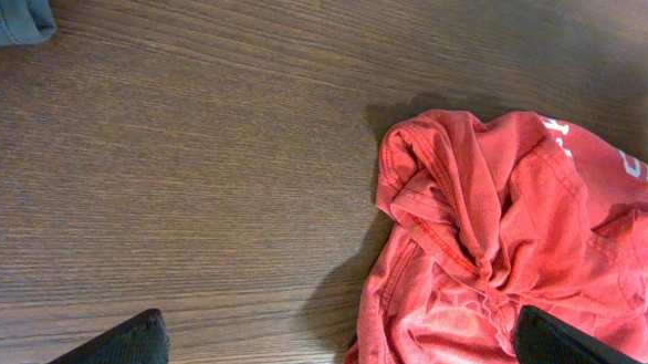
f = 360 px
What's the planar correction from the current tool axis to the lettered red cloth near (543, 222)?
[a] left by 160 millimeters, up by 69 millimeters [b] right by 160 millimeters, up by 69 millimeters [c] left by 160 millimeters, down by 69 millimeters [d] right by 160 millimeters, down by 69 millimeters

d

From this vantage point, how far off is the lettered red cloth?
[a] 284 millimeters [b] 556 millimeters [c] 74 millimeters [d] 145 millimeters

a

